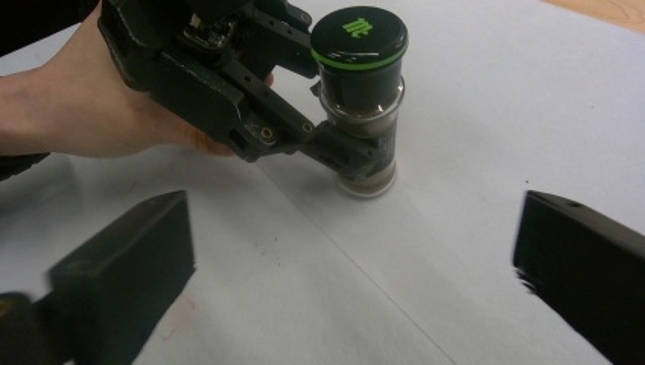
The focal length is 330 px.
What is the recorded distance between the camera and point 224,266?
0.202 meters

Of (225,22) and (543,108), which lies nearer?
(225,22)

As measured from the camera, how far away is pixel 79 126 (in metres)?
0.159

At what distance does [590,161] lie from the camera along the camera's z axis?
209 millimetres

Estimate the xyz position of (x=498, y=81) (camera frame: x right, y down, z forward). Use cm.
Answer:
(13.7, -7.9, 25.7)

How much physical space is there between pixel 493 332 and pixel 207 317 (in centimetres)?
15.3

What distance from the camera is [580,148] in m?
0.215

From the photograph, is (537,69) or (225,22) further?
(537,69)

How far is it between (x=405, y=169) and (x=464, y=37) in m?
0.152

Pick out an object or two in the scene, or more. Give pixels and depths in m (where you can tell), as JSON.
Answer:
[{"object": "small glass jar", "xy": [365, 128]}, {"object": "black lid", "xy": [361, 34], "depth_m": 0.134}]

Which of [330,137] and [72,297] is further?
[330,137]

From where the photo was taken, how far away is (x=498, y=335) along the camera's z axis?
0.164 metres

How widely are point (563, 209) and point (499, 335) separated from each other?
0.376 feet

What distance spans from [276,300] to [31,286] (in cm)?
16.3

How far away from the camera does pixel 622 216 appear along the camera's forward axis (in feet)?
0.614

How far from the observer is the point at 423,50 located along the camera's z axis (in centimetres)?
28.7

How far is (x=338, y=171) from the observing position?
0.173 metres

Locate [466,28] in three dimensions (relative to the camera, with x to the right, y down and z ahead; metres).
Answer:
(0.130, -0.139, 0.296)
